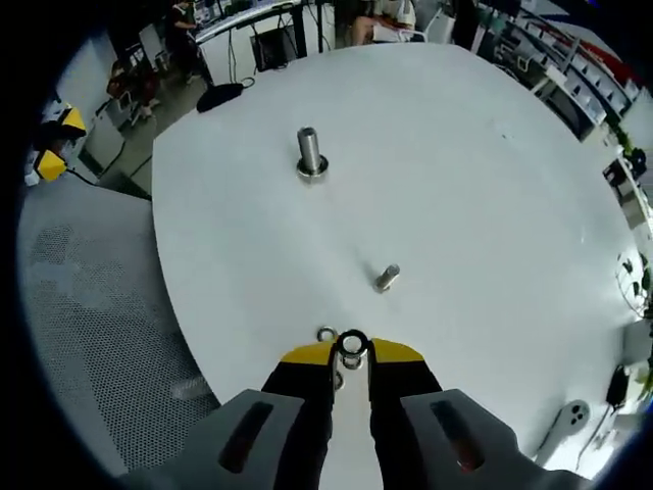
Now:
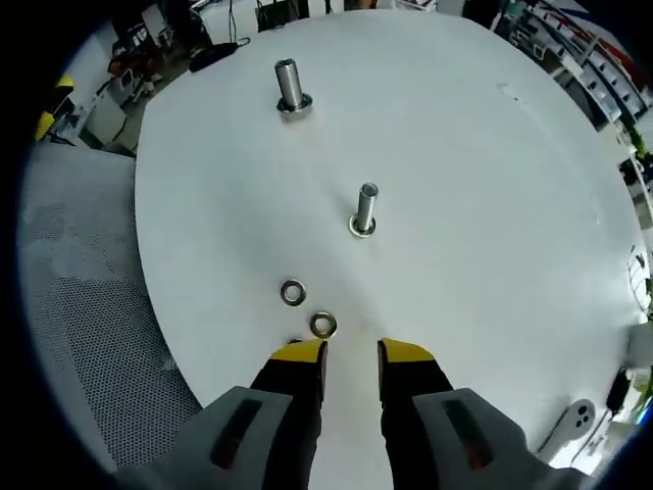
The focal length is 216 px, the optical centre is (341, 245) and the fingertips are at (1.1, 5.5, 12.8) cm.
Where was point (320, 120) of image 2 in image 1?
[336, 181]
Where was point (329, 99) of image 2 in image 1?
[342, 155]
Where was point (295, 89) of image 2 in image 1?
[315, 155]
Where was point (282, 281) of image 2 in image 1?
[317, 328]
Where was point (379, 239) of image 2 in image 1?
[397, 292]
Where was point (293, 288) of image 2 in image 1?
[327, 333]
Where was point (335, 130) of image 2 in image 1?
[350, 192]
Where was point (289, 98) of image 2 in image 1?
[308, 163]
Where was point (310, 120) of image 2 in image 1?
[327, 182]
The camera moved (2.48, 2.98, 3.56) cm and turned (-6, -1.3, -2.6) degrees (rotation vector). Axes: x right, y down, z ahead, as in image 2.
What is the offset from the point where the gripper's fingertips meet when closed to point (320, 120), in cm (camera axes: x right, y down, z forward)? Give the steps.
Match in image 1: (336, 181)
Lens distortion: too large to triangulate
Depth by eye ≈ 19.3 cm
Right of the camera ≈ -2.1 cm
Down from the camera ≈ -12.7 cm
From the fingertips = (right, down, depth) − fingertips = (-2.1, -12.7, 19.3) − (1.1, 5.5, 12.8) = (-3.2, -18.2, 6.5) cm
Between the fingers? no
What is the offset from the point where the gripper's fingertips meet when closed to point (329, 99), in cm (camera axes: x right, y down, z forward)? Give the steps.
Match in image 1: (342, 155)
Lens distortion: too large to triangulate
Depth by eye ≈ 20.2 cm
Right of the camera ≈ -1.4 cm
Down from the camera ≈ -16.5 cm
From the fingertips = (right, down, depth) − fingertips = (-1.4, -16.5, 20.2) − (1.1, 5.5, 12.8) = (-2.5, -22.0, 7.4) cm
Between the fingers? no
